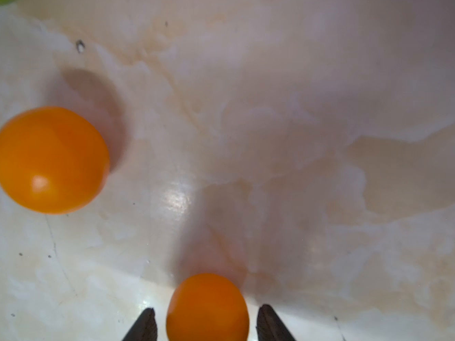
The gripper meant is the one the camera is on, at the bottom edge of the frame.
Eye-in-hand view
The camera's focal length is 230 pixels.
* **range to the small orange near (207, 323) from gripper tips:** 0.6 inches.
